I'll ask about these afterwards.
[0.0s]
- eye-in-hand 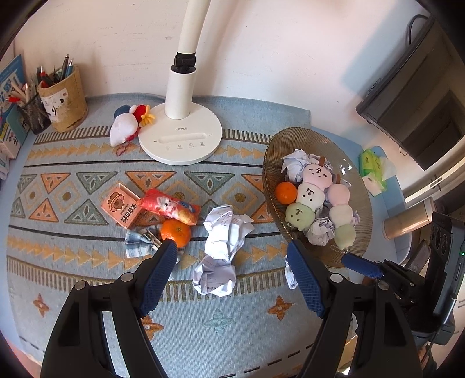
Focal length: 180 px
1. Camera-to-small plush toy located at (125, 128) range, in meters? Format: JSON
{"estimate_m": 0.243}
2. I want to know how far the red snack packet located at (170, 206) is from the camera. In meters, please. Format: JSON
{"estimate_m": 0.216}
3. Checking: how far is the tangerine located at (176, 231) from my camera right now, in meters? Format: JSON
{"estimate_m": 0.213}
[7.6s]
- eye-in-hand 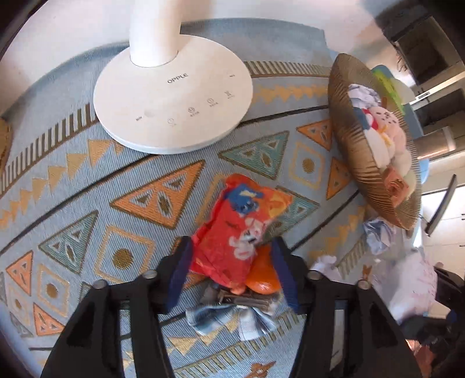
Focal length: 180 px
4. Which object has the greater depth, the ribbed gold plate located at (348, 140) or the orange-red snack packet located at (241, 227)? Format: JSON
{"estimate": "ribbed gold plate"}
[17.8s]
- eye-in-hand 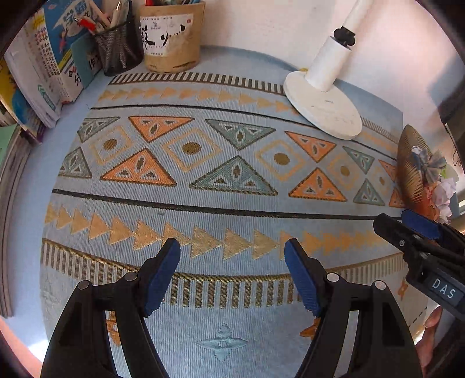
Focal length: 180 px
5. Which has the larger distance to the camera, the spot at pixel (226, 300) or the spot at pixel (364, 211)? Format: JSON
{"estimate": "spot at pixel (364, 211)"}
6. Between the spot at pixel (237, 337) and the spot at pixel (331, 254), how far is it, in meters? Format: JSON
{"estimate_m": 0.128}
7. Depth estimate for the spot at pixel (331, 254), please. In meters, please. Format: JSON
{"estimate_m": 0.163}
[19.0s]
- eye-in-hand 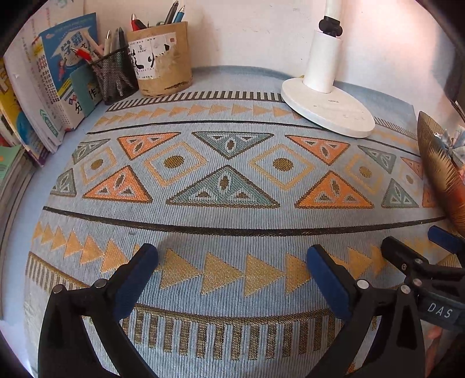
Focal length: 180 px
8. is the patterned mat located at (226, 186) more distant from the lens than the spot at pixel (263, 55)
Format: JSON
{"estimate": false}
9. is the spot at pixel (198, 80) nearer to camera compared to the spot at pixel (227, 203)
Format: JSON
{"estimate": false}
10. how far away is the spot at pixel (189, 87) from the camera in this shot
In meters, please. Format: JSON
{"estimate_m": 0.253}
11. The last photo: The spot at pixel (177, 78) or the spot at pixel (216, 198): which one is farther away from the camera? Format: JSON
{"estimate": "spot at pixel (177, 78)"}
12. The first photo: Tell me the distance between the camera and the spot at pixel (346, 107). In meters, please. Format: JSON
{"estimate_m": 0.390}
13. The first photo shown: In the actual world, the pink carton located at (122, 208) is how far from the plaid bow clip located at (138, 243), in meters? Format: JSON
{"estimate_m": 0.052}
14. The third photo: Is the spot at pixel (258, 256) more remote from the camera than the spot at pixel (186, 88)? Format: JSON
{"estimate": false}
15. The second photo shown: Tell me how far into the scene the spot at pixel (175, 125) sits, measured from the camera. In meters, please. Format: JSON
{"estimate_m": 0.128}
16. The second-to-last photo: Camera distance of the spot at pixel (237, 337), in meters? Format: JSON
{"estimate_m": 0.122}
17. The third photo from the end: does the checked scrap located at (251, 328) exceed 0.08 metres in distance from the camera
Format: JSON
{"estimate": true}
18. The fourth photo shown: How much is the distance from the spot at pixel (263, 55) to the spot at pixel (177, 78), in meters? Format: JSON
{"estimate_m": 0.161}
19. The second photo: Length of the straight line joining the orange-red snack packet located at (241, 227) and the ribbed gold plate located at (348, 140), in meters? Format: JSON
{"estimate_m": 0.134}
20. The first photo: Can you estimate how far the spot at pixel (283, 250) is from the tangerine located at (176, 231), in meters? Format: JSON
{"estimate_m": 0.176}
